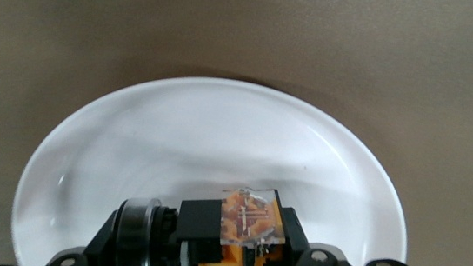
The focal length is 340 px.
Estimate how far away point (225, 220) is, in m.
0.126
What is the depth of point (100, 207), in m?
0.167
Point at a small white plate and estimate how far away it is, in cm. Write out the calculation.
Location: (174, 140)
Endpoints: (21, 178), (384, 171)
Apparent size = sqrt((384 - 21)^2 + (178 - 171)^2) = 363 px
True size ≈ 15.8 cm
Distance = focal length * true size / apparent size = 340 * 15.8 / 363 = 14.8 cm
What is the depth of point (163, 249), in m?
0.121
